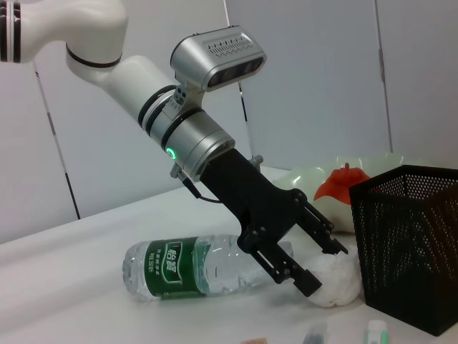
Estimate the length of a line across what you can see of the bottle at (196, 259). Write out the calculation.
True size ≈ 5.7 cm
Edge pixels: (194, 237), (199, 294)
Size in pixels = √((199 - 194)² + (294 - 237)²) = 57 px
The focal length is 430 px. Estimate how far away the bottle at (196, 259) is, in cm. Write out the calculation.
Depth = focal length × true size / size in pixels = 430 × 5.7 / 57 = 43.0 cm
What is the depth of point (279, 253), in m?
0.355
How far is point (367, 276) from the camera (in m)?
0.368
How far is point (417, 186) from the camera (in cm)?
38.2
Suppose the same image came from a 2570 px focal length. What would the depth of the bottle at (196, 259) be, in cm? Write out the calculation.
Depth = focal length × true size / size in pixels = 2570 × 5.7 / 57 = 257.0 cm
